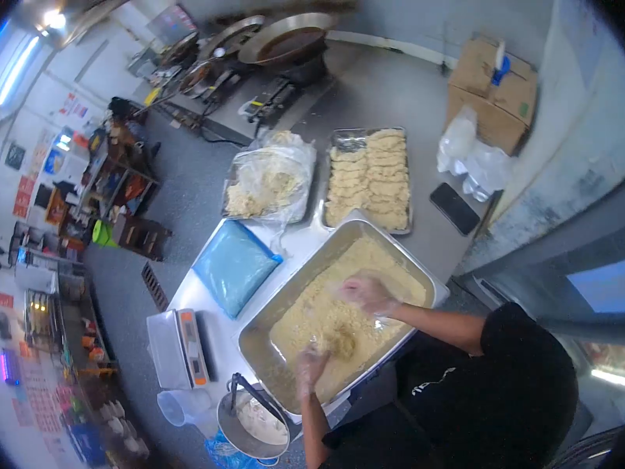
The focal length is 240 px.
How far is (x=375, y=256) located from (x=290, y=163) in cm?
40.7

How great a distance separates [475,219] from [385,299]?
1.283 feet

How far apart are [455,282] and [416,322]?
3.393 ft

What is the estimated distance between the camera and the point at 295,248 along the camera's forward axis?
0.791 metres

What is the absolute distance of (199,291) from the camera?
0.825 metres

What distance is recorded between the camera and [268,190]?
0.827m

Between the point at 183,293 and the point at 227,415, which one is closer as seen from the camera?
the point at 227,415

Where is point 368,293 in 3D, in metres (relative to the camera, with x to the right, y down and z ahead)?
(0.113, 0.119, 0.469)

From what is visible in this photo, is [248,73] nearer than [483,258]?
No

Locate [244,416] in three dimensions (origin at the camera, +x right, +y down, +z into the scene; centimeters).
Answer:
(-20.8, 56.8, 57.2)

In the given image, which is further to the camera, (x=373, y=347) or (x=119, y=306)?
(x=119, y=306)

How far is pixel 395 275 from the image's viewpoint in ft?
2.073

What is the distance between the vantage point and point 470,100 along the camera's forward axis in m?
0.494

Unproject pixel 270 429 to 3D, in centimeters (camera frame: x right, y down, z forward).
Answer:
(-11.9, 57.5, 53.1)

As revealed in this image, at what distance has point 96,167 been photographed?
1356 millimetres

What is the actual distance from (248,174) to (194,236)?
1.398 metres

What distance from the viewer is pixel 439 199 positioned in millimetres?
652

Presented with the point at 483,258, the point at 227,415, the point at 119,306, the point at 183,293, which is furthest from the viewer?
the point at 119,306

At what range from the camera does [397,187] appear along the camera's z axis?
67.4 cm

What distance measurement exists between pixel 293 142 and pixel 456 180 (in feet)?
1.942

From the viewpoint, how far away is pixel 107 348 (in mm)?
1486

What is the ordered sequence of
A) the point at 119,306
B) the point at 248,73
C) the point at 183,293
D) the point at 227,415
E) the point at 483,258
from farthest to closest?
the point at 119,306, the point at 248,73, the point at 183,293, the point at 483,258, the point at 227,415

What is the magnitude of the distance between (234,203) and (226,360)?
57.7 centimetres
